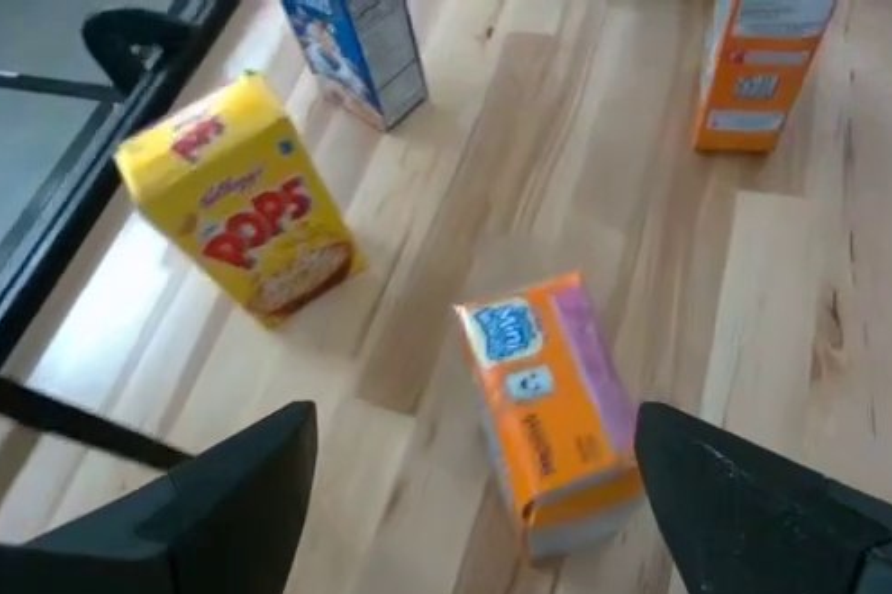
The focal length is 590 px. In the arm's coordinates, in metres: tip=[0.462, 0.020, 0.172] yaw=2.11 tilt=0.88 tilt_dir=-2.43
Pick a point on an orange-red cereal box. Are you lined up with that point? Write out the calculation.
Orange-red cereal box: pixel (545, 427)
Where the gripper would land if it went straight down: (513, 503)
Offset right in the image ≈ 0.011 m
Offset up in the image ≈ 0.018 m
Image right, in the arm's axes = (cos(yaw), sin(yaw)) = (cos(2.11), sin(2.11)) = (-0.513, 0.858)
Image up, in the arm's axes = (-sin(yaw), cos(yaw)) = (-0.858, -0.513)
Move = offset right * image right + offset up * image up = 0.011 * (-0.513, 0.858) + 0.018 * (-0.858, -0.513) = (-0.021, 0.000) m
New position = tip + move = (0.462, 0.020) + (-0.021, 0.000) = (0.441, 0.020) m
Distance to move = sqrt((-0.021)^2 + 0.000^2) = 0.021 m
Lined up (within 0.02 m)? 0.021 >= 0.02, so no
